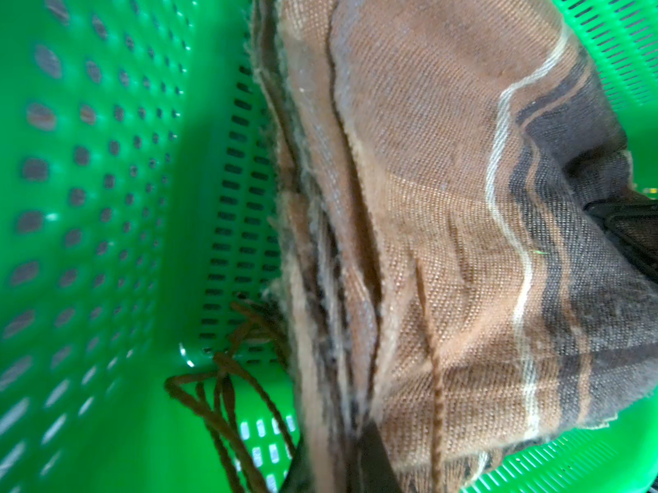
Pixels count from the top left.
Guess how far the point at column 305, row 162 is from the lens.
a. 79mm b. 129mm
a
What's the spatial distance between the point at column 645, row 456 and the point at column 312, row 79?
a. 83mm b. 158mm c. 302mm d. 578mm
c
From the camera, how far is the point at column 110, row 24?
a. 241mm b. 160mm c. 70mm d. 106mm
c
